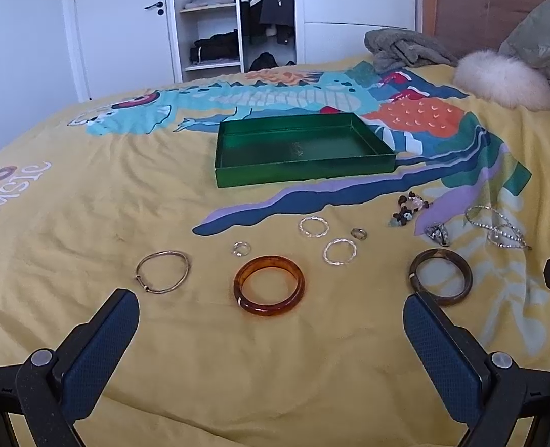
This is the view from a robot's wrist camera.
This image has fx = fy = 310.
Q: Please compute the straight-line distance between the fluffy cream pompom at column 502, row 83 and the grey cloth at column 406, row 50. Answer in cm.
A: 47.0 centimetres
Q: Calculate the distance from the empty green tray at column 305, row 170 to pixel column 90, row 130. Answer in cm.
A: 67.7 centimetres
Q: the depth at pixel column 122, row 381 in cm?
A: 23.9 centimetres
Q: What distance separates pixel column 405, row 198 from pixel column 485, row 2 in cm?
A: 105.4 centimetres
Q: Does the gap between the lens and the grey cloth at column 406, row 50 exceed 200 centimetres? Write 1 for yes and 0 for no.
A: 0
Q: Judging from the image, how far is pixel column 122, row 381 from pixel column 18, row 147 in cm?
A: 96.1 centimetres
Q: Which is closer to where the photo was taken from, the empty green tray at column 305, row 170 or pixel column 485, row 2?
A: the empty green tray at column 305, row 170
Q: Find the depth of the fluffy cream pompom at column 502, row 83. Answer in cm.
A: 48.9 centimetres
